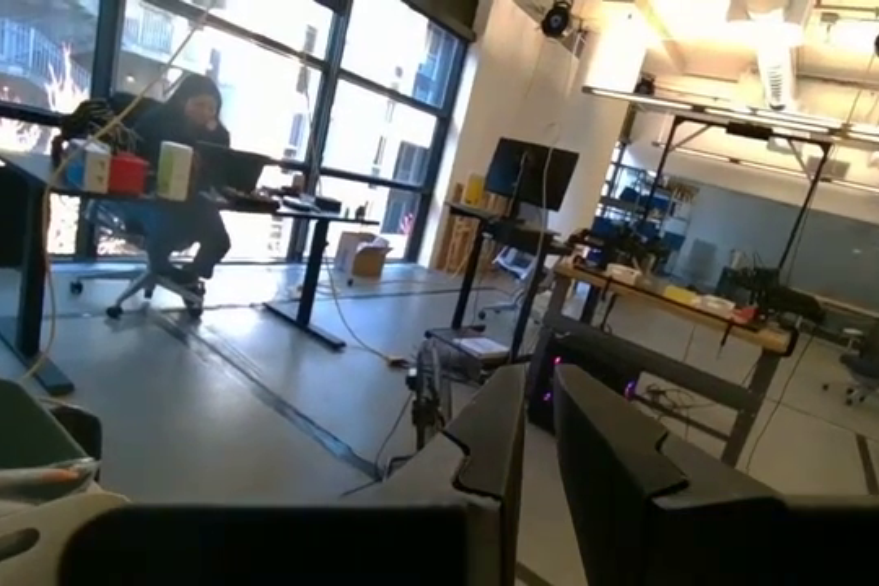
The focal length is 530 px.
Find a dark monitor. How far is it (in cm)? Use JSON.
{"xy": [523, 157], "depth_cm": 314.5}
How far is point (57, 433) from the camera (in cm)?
41.8
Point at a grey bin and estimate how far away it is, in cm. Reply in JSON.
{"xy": [17, 438], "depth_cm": 44.0}
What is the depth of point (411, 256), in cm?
556.4
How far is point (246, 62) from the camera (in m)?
3.625
